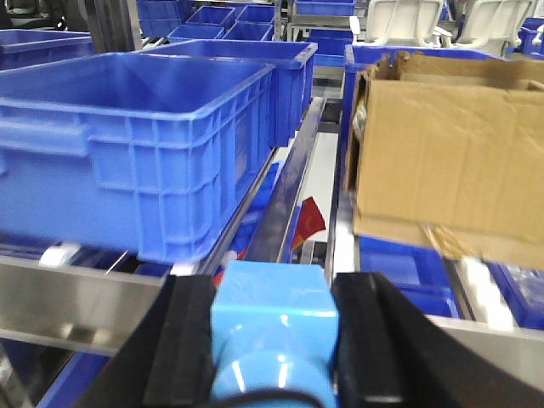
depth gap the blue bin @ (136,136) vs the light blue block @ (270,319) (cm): 28.5
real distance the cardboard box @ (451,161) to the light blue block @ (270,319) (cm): 39.3
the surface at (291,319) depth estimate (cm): 9.8
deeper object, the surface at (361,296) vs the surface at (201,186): surface at (201,186)
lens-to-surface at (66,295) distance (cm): 42.1
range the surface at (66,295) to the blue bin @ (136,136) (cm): 17.6
